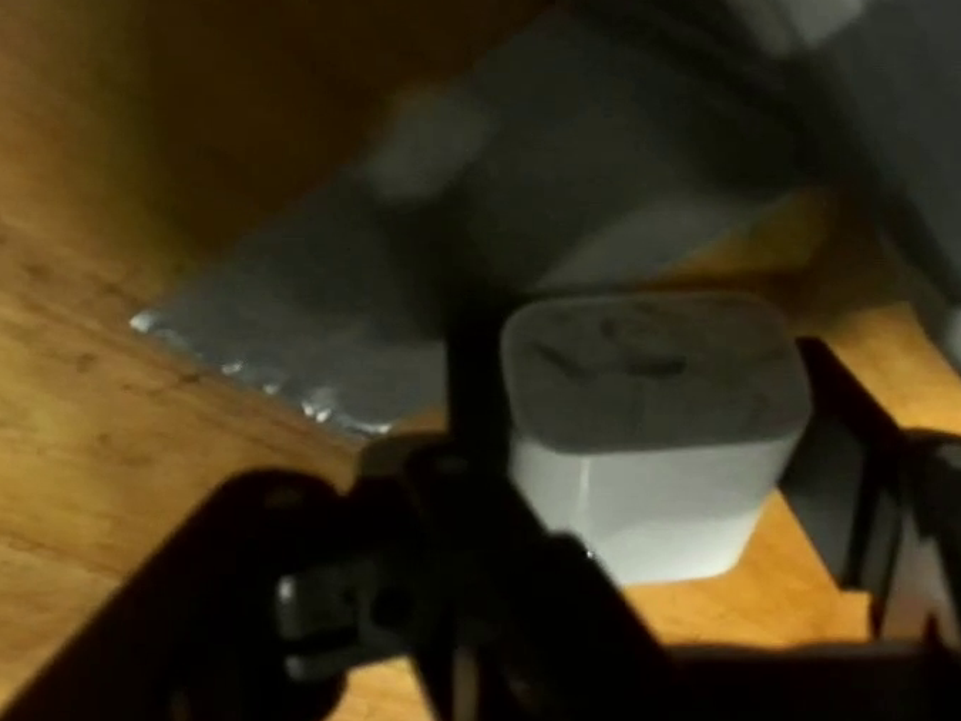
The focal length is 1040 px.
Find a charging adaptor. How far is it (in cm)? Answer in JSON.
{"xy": [635, 506], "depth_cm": 14.9}
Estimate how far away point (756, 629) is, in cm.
27.6
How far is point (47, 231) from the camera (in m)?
0.14
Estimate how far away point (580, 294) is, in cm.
15.8
